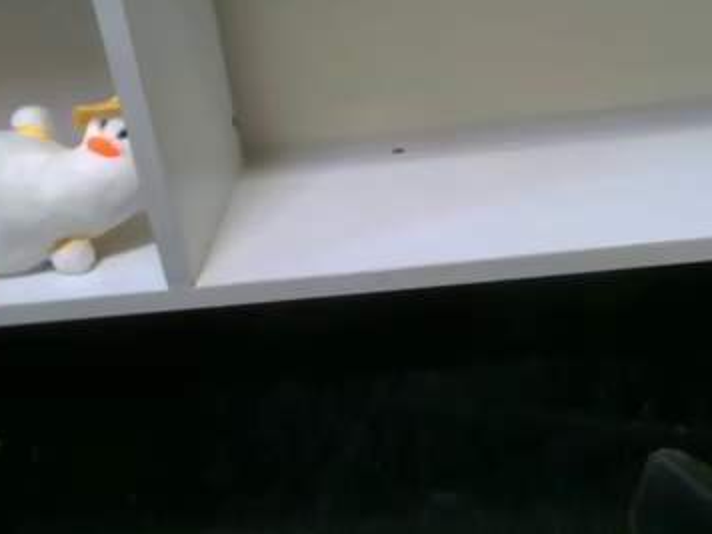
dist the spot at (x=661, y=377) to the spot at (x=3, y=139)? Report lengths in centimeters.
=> It's about 37.4 centimeters.
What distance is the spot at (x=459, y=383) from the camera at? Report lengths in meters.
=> I'd say 0.377 meters.
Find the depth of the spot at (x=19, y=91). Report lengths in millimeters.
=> Somewhere near 429 millimeters.
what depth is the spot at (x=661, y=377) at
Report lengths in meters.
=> 0.370 meters or so.
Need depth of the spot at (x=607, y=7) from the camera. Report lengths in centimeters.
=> I'd estimate 44.8 centimeters.
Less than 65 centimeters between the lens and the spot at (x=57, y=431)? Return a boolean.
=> true
